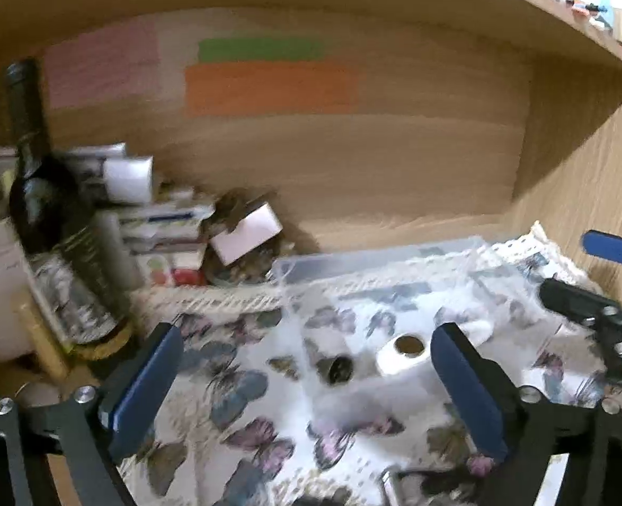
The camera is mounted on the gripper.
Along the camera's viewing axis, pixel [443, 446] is 22.0 cm out.
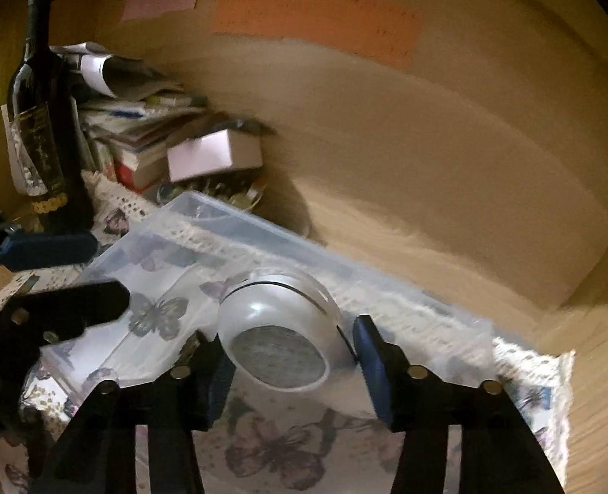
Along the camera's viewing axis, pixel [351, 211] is 27.8 cm out.
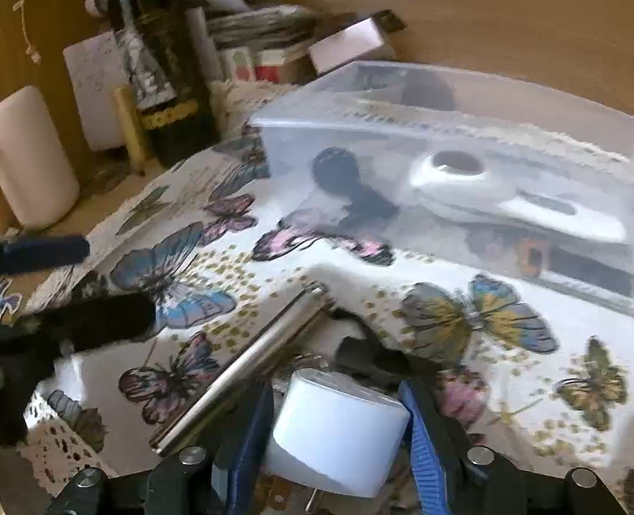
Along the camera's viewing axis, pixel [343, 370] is 13.7 cm out.
